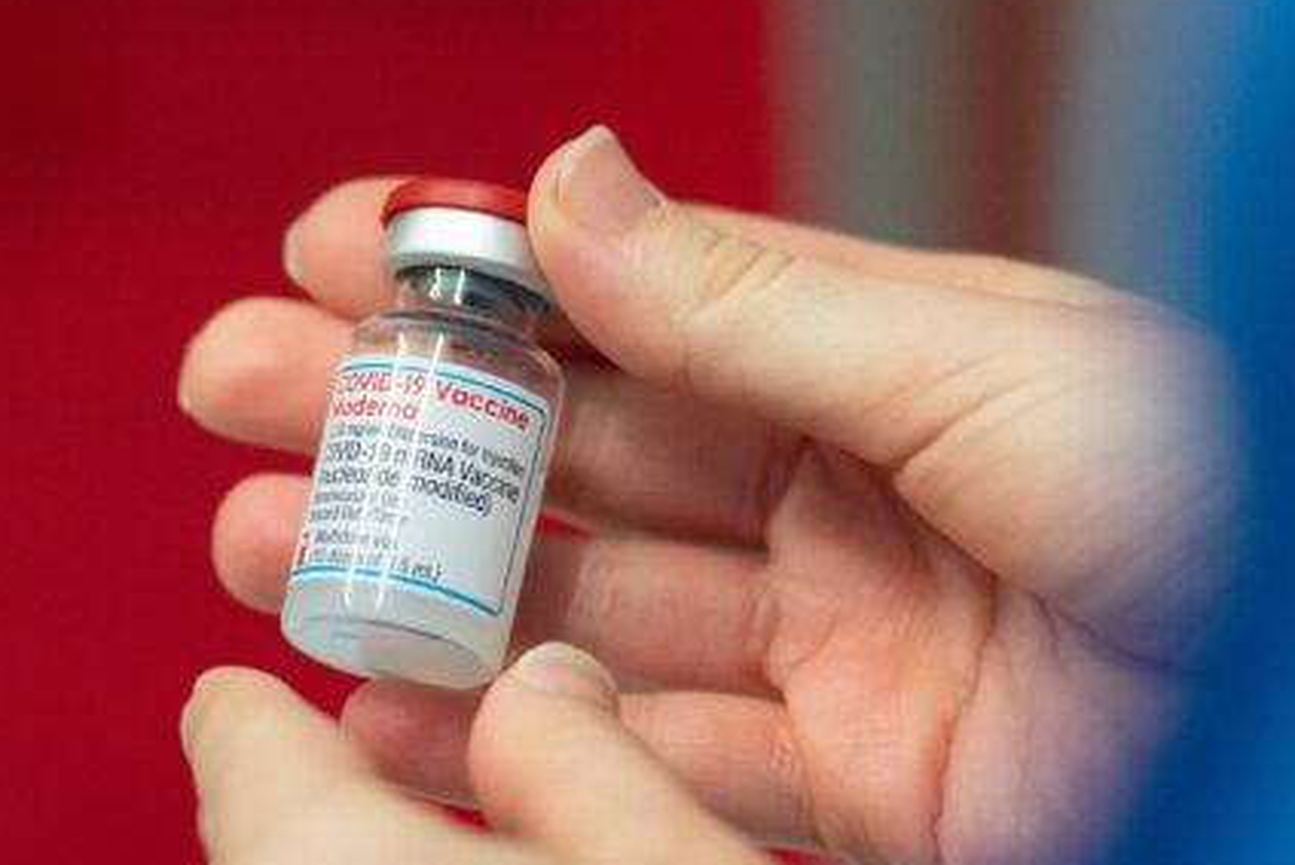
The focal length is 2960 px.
which is larger the metal seal on vial located at (x=462, y=230) or the glass vial located at (x=432, y=453) -> The glass vial.
Grasp planning: width of the glass vial located at (x=432, y=453)? -> 2.2 cm.
